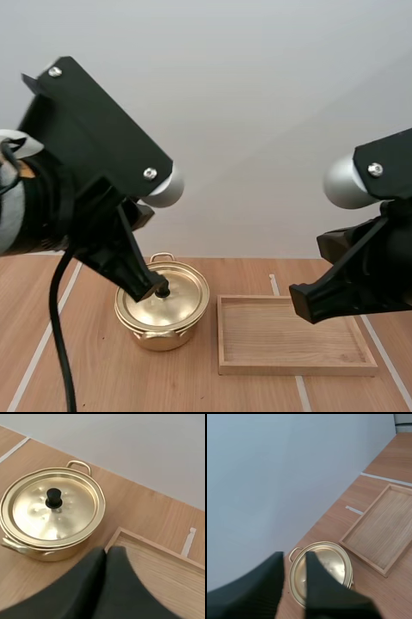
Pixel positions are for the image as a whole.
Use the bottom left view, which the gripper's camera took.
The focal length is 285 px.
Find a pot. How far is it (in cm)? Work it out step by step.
Position in the image: (53, 516)
Edges: (1, 527), (105, 500)
Apparent size = √((105 − 1)² + (527 − 500)²) = 107 px
True size ≈ 16.6 cm
Depth = focal length × true size / apparent size = 285 × 16.6 / 107 = 44.2 cm
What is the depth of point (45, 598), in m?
0.07
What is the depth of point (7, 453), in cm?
64.9
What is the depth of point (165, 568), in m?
0.49
